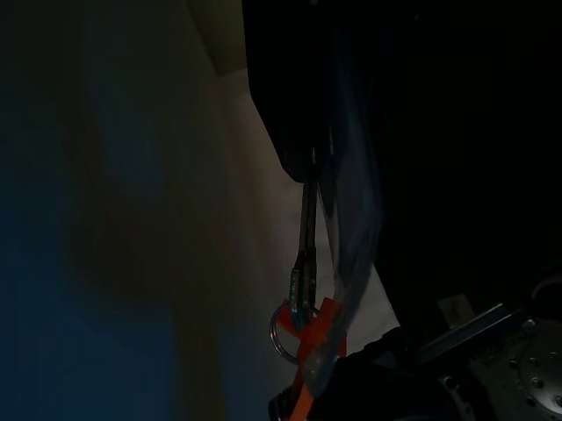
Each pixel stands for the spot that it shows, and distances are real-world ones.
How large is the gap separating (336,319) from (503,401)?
154 millimetres

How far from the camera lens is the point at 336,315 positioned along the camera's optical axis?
2.79 inches

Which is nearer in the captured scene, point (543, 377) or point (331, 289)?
point (331, 289)

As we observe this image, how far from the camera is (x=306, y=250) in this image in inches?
3.63

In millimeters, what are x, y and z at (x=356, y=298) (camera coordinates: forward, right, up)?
(69, 15, -17)

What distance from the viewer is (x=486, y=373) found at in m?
0.173

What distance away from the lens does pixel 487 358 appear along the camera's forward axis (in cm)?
17.6

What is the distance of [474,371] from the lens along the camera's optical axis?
17.2 cm

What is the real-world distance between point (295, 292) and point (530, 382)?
0.514 ft

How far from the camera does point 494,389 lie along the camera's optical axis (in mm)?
169

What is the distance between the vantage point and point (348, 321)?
71 millimetres

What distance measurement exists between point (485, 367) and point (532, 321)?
35 mm

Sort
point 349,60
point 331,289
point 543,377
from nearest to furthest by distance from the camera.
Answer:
point 349,60 → point 331,289 → point 543,377

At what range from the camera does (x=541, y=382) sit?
17.2 cm

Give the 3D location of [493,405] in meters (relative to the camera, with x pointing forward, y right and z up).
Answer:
(0.166, 0.102, -0.092)

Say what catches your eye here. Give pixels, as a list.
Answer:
- ring (278, 331)
